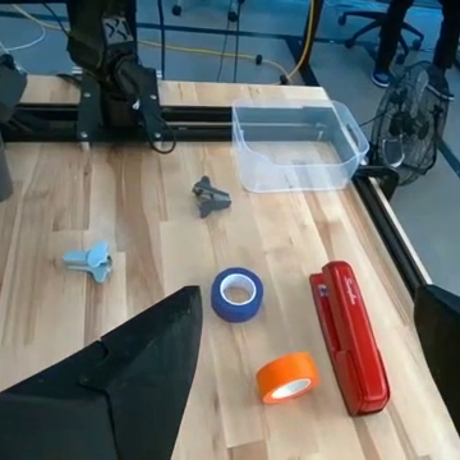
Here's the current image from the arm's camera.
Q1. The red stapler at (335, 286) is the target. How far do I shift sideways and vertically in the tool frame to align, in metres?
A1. right 0.060 metres, down 0.175 metres

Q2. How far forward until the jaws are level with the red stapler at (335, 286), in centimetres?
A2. about 33.6 centimetres

